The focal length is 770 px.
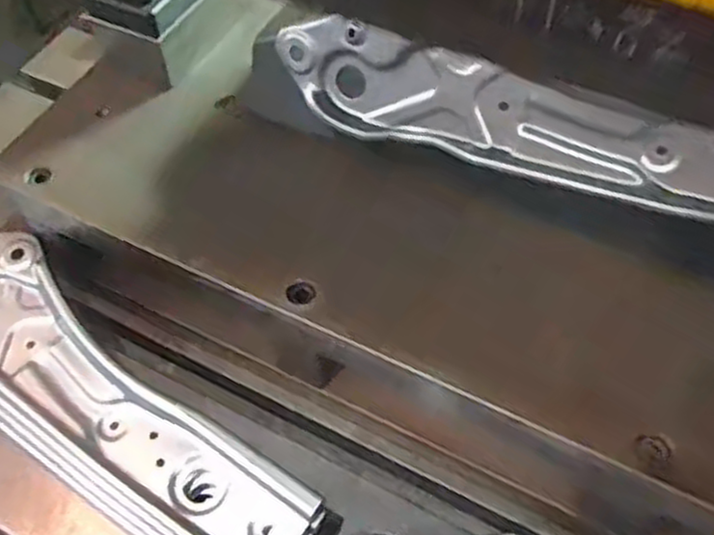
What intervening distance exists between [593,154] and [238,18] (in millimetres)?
369

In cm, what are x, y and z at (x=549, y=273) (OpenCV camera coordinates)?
(13.6, 0.4, 54.8)

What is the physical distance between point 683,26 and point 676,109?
0.104 meters

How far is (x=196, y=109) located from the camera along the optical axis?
2.297 ft

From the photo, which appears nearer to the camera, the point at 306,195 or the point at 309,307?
the point at 309,307

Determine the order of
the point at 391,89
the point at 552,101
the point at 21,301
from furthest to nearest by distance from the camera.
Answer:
the point at 21,301, the point at 391,89, the point at 552,101

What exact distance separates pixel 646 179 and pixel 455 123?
0.132 m

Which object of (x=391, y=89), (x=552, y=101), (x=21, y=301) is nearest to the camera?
(x=552, y=101)

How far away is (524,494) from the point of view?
567 millimetres

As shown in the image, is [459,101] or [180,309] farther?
[180,309]

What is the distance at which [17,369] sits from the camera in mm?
594

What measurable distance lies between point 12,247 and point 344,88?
320 mm

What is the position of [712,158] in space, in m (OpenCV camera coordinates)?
(0.214, -0.065, 0.473)

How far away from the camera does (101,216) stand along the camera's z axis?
2.161 ft

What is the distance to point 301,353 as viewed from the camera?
0.629 meters

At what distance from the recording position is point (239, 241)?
55.7 centimetres

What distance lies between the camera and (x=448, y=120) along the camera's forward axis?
545 mm

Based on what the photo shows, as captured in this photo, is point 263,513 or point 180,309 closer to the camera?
point 263,513

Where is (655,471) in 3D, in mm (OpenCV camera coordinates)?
(183, 126, 475)

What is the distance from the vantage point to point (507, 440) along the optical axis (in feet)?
1.879

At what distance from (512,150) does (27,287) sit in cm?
40.6

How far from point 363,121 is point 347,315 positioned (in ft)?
0.500

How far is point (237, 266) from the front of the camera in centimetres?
55.0
